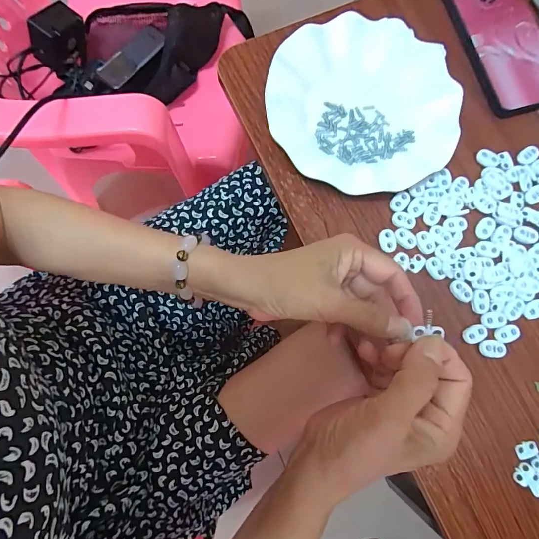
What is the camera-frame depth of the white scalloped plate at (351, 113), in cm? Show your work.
Edge pixels: (264, 102), (462, 102)
Real size across the line of sight: about 19.6 cm
Apparent size = 462 - 264 = 198 px
Focal length: about 360 px
Depth = focal length * real size / apparent size = 360 * 19.6 / 198 = 35.6 cm
